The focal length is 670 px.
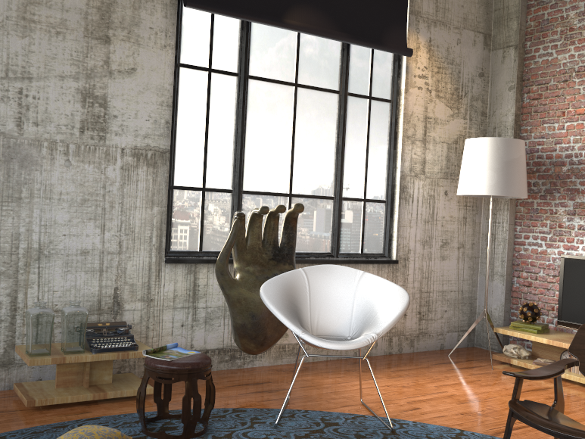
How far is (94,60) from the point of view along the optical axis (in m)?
5.19

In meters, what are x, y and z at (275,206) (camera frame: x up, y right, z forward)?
(0.12, -0.16, 6.23)

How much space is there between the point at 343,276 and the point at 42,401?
2260 mm

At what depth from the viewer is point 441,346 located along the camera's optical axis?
7.30 m

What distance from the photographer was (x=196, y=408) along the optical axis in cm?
408

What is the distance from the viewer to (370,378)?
5839mm

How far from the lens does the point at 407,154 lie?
6.93 meters

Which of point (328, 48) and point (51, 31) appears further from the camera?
point (328, 48)

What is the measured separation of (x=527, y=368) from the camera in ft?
21.5

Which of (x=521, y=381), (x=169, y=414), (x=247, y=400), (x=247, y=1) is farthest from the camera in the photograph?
(x=247, y=1)

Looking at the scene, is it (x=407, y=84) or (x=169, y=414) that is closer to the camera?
(x=169, y=414)

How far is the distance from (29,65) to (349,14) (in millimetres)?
3013

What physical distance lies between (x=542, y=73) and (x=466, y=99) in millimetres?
820

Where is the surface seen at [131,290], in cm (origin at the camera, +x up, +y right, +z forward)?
(-57, -130, 542)

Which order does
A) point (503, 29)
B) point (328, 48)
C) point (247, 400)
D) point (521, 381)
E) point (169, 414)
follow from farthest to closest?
point (503, 29)
point (328, 48)
point (247, 400)
point (169, 414)
point (521, 381)

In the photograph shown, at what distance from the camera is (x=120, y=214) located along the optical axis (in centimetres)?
534

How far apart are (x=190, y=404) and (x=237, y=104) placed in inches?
113

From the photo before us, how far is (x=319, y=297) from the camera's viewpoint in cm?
498

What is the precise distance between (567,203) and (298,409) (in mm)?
3683

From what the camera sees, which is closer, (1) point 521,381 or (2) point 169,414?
(1) point 521,381

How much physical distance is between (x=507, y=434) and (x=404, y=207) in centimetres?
337

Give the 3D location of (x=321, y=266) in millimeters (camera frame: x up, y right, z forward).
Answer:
(-351, 217, 5065)

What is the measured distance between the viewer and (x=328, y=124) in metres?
6.52
